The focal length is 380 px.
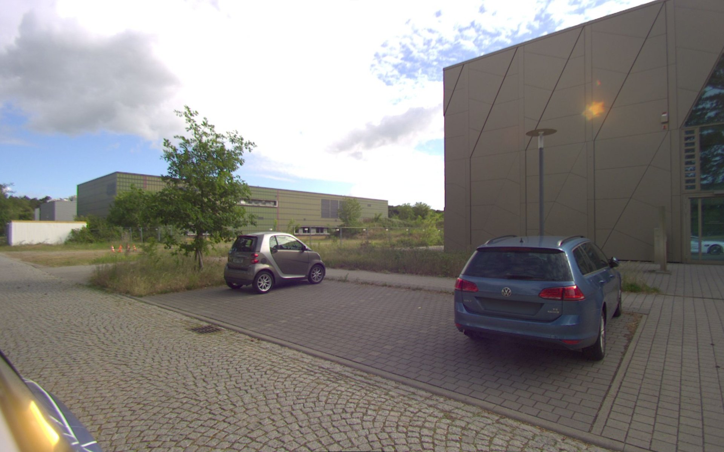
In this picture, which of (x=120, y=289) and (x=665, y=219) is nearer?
(x=120, y=289)

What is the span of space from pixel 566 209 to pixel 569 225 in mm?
698

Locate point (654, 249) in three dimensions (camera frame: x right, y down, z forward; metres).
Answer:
(11.38, 0.93, 14.39)

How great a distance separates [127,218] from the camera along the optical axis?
142 feet

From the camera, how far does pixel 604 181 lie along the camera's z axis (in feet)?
50.9

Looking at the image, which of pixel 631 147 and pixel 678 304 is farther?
pixel 631 147

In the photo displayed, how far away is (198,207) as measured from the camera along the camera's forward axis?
13.8 metres

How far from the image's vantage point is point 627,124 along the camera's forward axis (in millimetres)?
15023

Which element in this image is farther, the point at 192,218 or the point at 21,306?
the point at 192,218

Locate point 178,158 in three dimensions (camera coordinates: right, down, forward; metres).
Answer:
(-5.80, -2.09, 12.27)

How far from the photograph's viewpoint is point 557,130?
10533mm

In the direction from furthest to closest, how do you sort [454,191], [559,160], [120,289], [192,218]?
[454,191] → [559,160] → [192,218] → [120,289]

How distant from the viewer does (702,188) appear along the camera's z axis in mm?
13527

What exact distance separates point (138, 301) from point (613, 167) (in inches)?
687

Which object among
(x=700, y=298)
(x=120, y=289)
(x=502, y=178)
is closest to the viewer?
(x=700, y=298)

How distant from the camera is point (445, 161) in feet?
66.8

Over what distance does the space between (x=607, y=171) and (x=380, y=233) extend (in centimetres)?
5776

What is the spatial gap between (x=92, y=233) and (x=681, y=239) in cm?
5110

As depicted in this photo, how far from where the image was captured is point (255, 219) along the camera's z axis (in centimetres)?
1425

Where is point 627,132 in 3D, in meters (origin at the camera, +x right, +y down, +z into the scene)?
(10.82, -3.60, 15.01)

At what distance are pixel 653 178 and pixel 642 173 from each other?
414 millimetres

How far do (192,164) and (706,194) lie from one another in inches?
712

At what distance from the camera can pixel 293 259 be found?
10.4 metres
